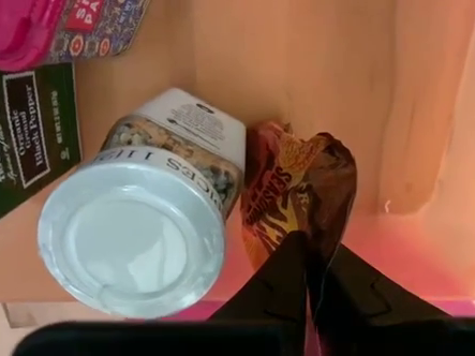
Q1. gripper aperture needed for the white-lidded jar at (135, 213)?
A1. 1.5 inches.

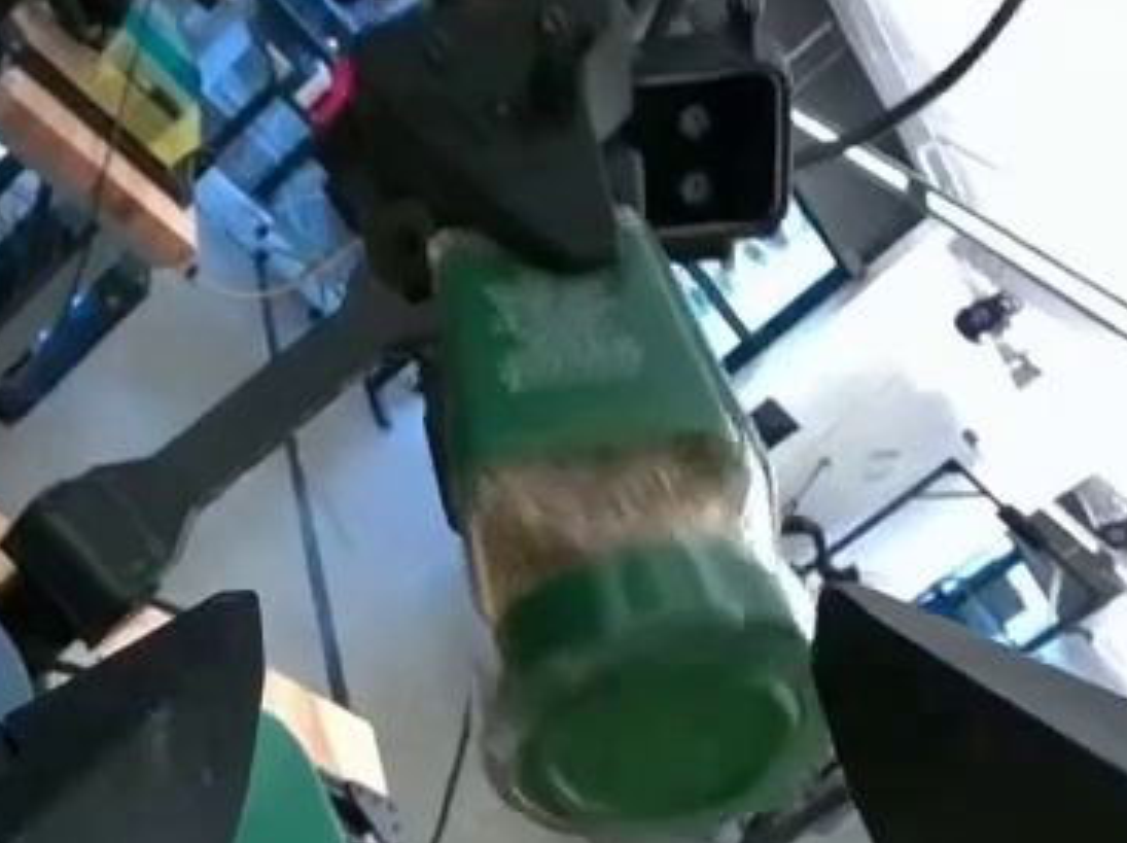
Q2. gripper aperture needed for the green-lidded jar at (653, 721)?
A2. 1.5 inches.

